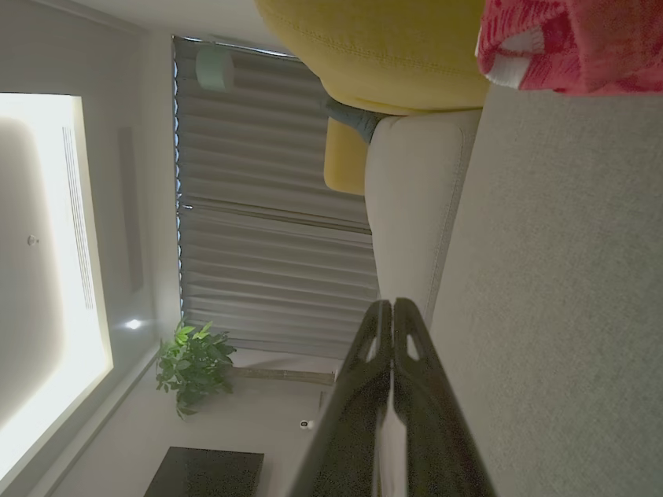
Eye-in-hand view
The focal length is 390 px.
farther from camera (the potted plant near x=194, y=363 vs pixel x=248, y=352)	pixel x=248, y=352
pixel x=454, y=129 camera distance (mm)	652
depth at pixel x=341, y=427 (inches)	2.6
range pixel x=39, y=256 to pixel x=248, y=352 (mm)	2255
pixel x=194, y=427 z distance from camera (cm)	333.1
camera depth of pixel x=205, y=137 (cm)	387.0
